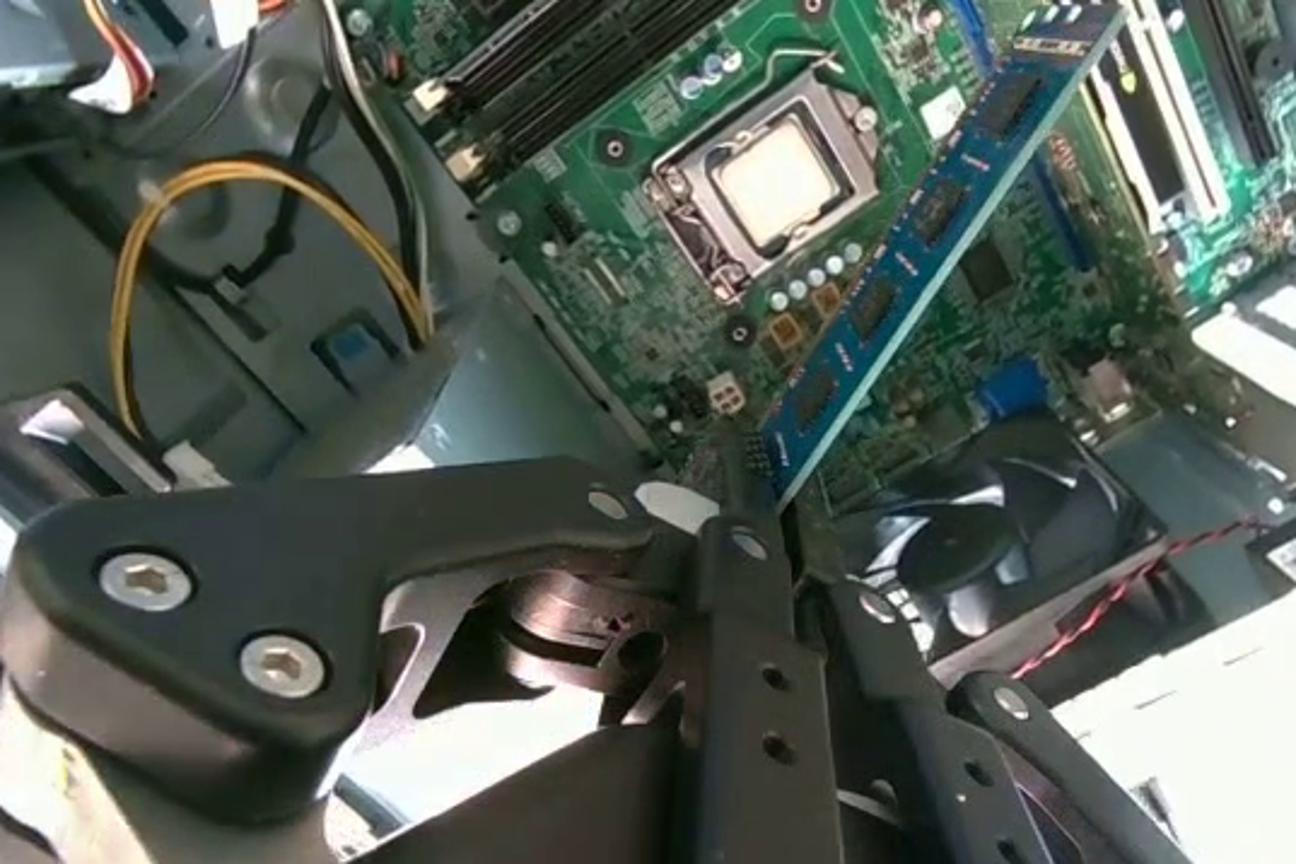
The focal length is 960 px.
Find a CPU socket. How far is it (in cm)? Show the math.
Pixel: (768, 179)
Opposite edges: (678, 243), (856, 118)
Apparent size = √((856 - 678)² + (243 - 118)²) = 218 px
Actual size ≈ 6.9 cm
Depth = focal length · actual size / apparent size = 960 · 6.9 / 218 = 30.4 cm
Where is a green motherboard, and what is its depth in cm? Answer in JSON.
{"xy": [1067, 283], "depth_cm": 33.5}
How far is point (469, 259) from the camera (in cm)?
33.5
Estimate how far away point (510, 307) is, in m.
0.330
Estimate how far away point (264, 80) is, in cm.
30.7
